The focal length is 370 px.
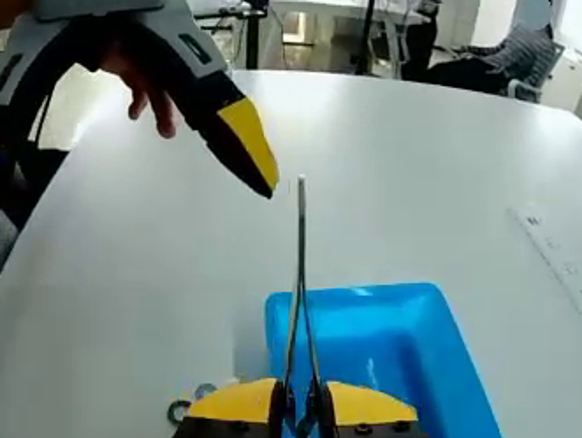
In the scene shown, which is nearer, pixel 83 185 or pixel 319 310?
pixel 319 310

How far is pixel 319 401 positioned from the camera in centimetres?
10.5

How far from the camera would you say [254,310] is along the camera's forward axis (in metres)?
0.282

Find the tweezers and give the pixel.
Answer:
(303, 296)

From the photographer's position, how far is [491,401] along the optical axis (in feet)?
0.735

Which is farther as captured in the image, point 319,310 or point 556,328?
point 556,328

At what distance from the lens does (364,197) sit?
1.338 ft

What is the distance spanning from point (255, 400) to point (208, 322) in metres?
0.186

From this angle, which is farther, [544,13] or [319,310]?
[544,13]

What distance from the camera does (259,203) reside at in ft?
1.268

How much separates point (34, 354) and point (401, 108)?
2.123ft

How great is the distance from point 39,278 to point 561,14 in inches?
190.90

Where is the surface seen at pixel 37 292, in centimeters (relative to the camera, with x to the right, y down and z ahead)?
(-22.1, 6.4, 26.5)

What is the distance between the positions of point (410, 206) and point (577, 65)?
9.788ft

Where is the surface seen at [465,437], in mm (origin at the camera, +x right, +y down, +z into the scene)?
(103, 132, 178)

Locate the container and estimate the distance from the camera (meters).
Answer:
(401,377), 0.241 meters

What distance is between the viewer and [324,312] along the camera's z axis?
9.44 inches

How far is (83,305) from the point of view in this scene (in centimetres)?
26.5

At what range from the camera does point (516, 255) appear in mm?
351
